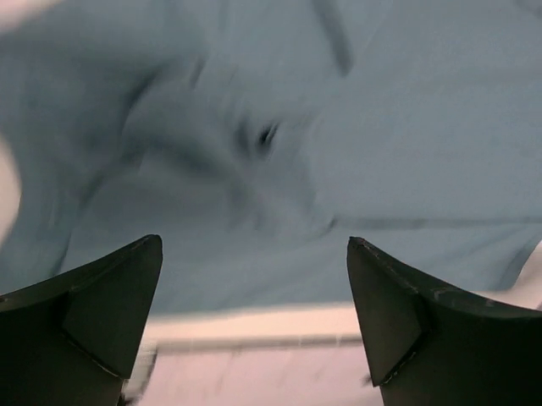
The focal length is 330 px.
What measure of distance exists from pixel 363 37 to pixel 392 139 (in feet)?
0.327

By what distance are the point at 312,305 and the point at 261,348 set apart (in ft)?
0.285

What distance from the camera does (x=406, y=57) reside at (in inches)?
10.50

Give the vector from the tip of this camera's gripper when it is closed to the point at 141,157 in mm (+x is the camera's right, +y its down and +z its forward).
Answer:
(-86, -52, 95)

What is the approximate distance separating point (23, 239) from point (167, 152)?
12.8cm

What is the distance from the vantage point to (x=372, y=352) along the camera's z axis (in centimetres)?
11.4

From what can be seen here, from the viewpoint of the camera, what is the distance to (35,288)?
8.8 centimetres

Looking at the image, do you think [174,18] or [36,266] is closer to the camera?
[174,18]

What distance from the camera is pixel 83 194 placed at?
9.65 inches

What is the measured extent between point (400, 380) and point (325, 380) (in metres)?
0.490

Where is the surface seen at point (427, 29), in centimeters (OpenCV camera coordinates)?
(12.8, -13.9, 25.8)

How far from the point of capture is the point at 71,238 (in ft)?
0.857

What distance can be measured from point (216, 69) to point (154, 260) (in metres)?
0.146

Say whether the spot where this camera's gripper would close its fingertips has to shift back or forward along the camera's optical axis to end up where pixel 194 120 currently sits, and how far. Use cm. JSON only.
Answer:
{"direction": "forward", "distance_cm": 9.2}

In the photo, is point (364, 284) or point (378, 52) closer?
point (364, 284)

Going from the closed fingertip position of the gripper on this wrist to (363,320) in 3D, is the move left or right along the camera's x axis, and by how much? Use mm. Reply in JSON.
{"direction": "right", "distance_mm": 43}

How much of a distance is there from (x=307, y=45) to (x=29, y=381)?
0.241 metres

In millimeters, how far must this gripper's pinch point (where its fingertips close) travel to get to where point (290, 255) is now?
204

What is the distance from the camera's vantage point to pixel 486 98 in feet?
1.042

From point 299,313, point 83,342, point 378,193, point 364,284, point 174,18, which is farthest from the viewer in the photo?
point 299,313

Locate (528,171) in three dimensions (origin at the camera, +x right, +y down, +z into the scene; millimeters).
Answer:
(321, -43, 400)

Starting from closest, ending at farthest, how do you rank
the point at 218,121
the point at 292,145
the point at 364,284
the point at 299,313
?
the point at 364,284 → the point at 218,121 → the point at 292,145 → the point at 299,313

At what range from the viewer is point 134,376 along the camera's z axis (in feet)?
1.222

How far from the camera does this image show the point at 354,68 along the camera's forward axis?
0.258 m

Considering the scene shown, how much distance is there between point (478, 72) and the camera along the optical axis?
0.975ft

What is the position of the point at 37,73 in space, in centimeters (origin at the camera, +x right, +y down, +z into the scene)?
(-13.6, -8.0, 19.7)

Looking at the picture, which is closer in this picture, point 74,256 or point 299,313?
point 74,256
